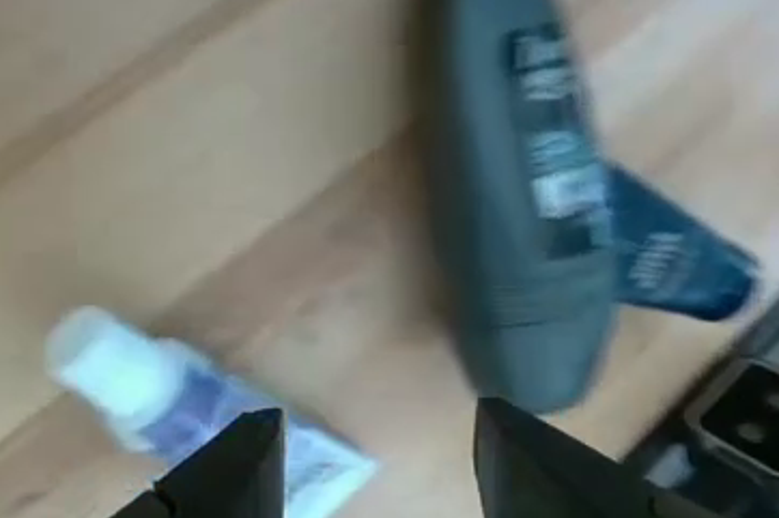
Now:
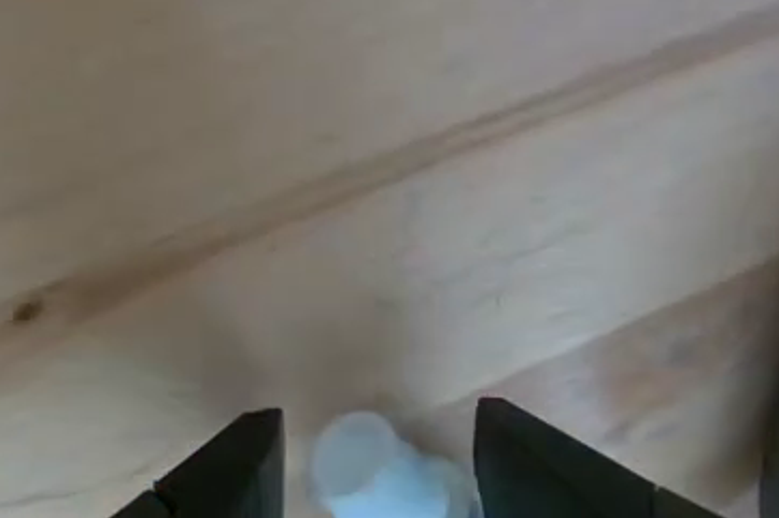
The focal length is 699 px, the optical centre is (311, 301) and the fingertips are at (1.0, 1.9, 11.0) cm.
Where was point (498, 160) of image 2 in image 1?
[130, 111]
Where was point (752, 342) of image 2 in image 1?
[394, 211]
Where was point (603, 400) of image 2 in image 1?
[292, 281]
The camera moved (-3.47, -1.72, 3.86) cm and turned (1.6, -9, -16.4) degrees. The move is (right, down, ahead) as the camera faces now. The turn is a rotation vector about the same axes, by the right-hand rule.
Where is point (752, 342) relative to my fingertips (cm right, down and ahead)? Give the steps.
Match in image 1: (394, 211)
Lens distortion: small
Without the rotation = (394, 211) rotated by (-1.6, 9, 16.4) degrees = (527, 272)
Shift in x = 527 − 752 = -225 px
Pixels from centre = 527 − 311 = 216 px
Depth = (focal length × move right − pixels from centre × move ahead) ÷ shift = (699 × (-3.47) − 216 × 3.86) ÷ (-225) = (-2425.53 − 833.76) ÷ (-225) = -3259.29 ÷ (-225) = 14.5 cm
Right of the camera = (x − centre x) × depth ÷ focal length = (752 − 311) × 14.5 ÷ 699 = 9.1 cm
Down from the camera = (y − centre y) × depth ÷ focal length = (342 − 301) × 14.5 ÷ 699 = 0.9 cm
Offset = (right, down, depth) − fingertips = (9.1, 0.9, 14.5) − (1.0, 1.9, 11.0) = (8.1, -1.0, 3.5) cm
If I closed now, would that point be between the fingertips? no
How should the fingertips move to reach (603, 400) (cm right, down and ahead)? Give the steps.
Match in image 1: (292, 281)
Lens distortion: small
Without the rotation = (292, 281) rotated by (-1.6, 9, 16.4) degrees = (405, 311)
Shift in x = 405 − 603 = -198 px
Pixels from centre = 405 − 311 = 94 px
Depth = (focal length × move right − pixels from centre × move ahead) ÷ shift = (699 × (-3.47) − 94 × 3.86) ÷ (-198) = (-2425.53 − 362.84) ÷ (-198) = -2788.37 ÷ (-198) = 14.1 cm
Right of the camera = (x − centre x) × depth ÷ focal length = (603 − 311) × 14.1 ÷ 699 = 5.9 cm
Down from the camera = (y − centre y) × depth ÷ focal length = (400 − 301) × 14.1 ÷ 699 = 2.0 cm
Offset = (right, down, depth) − fingertips = (5.9, 2.0, 14.1) − (1.0, 1.9, 11.0) = (4.9, 0.1, 3.1) cm
If I closed now, would that point be between the fingertips? no
